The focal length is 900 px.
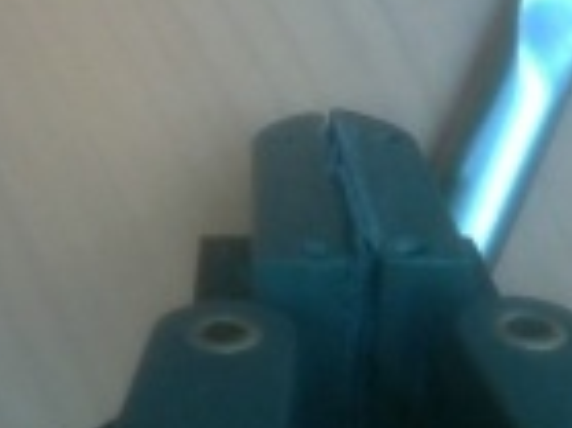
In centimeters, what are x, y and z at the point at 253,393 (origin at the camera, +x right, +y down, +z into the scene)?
(-0.2, 1.2, 6.4)

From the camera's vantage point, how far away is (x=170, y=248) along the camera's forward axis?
0.378 feet

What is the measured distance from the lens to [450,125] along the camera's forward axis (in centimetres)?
11.9

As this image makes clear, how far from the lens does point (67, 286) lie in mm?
114

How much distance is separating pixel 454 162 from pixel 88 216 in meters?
0.048

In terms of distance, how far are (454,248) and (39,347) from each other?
6.0 centimetres

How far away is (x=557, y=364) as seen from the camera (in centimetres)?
6.8

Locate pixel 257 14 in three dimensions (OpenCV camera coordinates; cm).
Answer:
(-0.4, -2.6, 11.6)

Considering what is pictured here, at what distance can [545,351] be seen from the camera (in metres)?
0.069

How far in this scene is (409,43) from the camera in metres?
0.118

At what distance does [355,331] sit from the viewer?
77 mm

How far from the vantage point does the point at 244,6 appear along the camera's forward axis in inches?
4.56

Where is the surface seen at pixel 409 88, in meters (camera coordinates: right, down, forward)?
(0.016, -0.017, 0.118)

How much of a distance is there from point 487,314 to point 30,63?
0.225ft

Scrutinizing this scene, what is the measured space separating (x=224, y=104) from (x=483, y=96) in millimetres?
34

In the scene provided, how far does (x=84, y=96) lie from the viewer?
114 mm
